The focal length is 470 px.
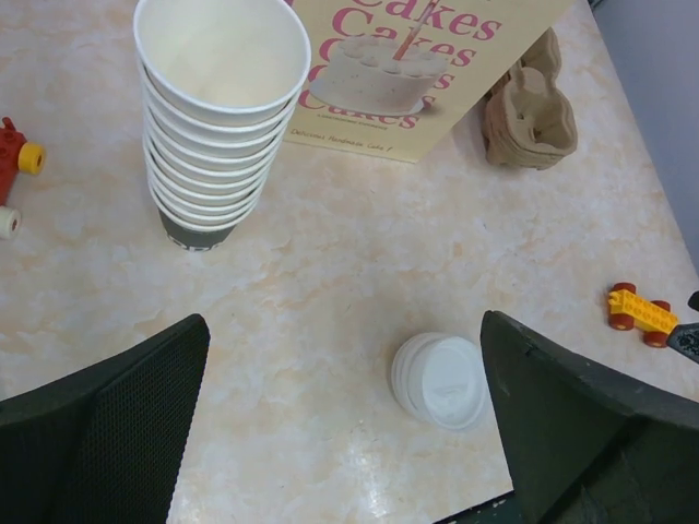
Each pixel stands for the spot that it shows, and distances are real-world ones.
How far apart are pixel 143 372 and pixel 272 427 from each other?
1.212 feet

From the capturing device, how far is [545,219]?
648 millimetres

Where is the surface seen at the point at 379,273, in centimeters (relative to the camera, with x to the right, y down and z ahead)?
(3.4, 1.3, 53.2)

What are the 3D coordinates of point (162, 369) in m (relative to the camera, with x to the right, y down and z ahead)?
(-0.044, 0.025, 0.111)

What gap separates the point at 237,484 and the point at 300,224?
0.862 ft

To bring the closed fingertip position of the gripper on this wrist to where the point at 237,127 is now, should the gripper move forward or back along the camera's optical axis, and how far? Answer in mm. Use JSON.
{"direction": "forward", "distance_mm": 99}

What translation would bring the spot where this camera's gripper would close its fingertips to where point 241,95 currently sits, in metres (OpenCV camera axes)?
(-0.067, -0.126, 0.151)

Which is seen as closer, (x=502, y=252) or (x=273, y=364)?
(x=273, y=364)

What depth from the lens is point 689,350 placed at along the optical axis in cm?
25.4

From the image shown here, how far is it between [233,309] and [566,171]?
0.521 meters

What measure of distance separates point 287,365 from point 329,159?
9.44 inches

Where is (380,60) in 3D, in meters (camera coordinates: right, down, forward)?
(0.028, -0.180, 0.421)

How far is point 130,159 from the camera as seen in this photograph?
467 mm

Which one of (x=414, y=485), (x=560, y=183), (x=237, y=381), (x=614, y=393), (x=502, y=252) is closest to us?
(x=614, y=393)

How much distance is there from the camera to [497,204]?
0.625m

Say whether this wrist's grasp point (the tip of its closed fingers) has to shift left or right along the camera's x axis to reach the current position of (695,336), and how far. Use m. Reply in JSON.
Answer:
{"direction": "right", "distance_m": 0.187}

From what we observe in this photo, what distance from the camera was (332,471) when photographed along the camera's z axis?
45.4cm

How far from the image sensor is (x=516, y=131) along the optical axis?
566mm

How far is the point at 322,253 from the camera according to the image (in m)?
0.514

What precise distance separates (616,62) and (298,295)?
0.776m

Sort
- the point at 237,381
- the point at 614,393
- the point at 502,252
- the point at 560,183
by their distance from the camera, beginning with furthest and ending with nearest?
the point at 560,183, the point at 502,252, the point at 237,381, the point at 614,393

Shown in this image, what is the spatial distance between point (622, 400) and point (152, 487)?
9.9cm

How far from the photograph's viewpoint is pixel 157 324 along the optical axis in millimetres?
434

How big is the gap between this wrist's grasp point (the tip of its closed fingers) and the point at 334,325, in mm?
350

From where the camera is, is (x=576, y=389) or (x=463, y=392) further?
(x=463, y=392)

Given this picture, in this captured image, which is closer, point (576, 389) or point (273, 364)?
point (576, 389)

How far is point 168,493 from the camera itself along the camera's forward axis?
0.115 m
